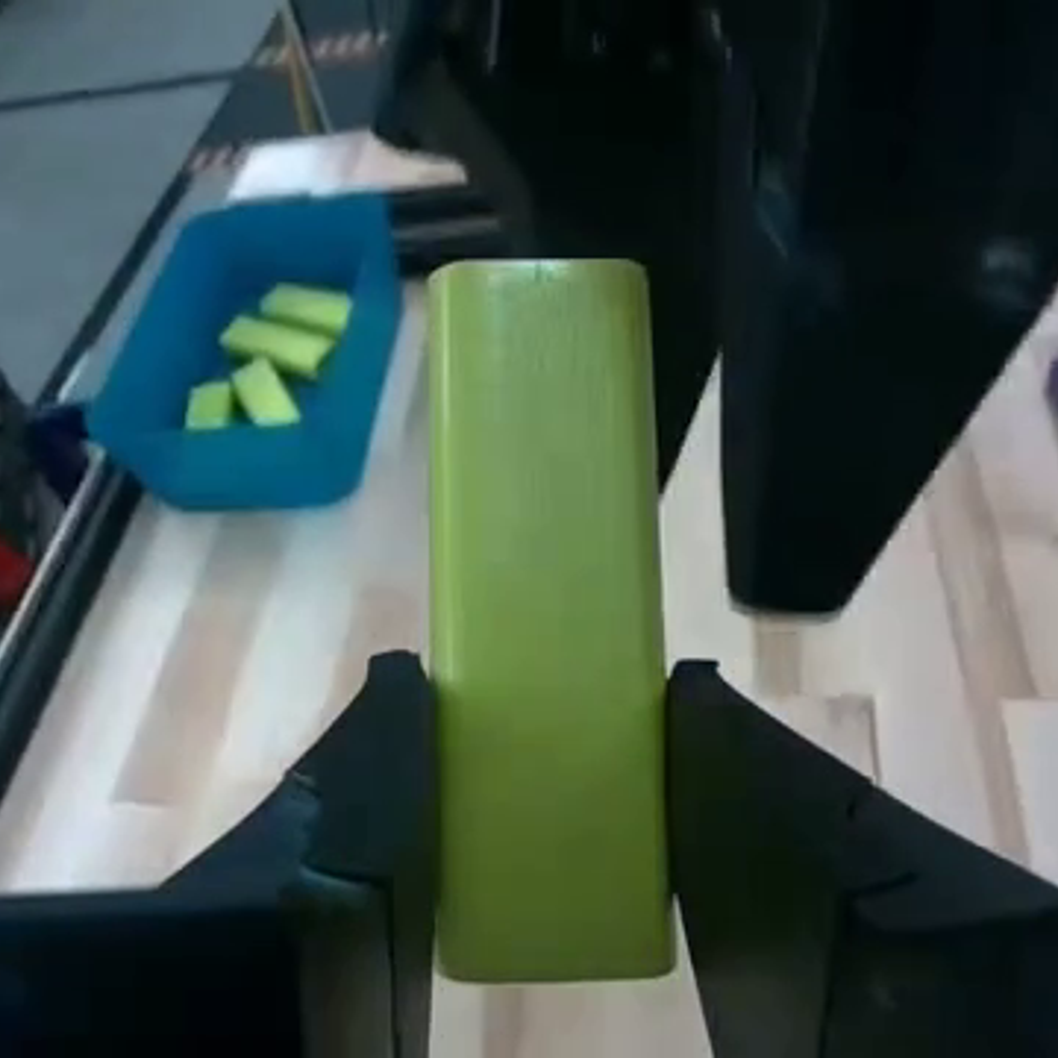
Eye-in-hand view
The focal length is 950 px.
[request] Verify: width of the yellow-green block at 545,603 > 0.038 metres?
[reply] no
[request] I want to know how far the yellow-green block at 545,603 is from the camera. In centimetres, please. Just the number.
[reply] 10
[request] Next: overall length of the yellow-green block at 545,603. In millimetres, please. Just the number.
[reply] 76
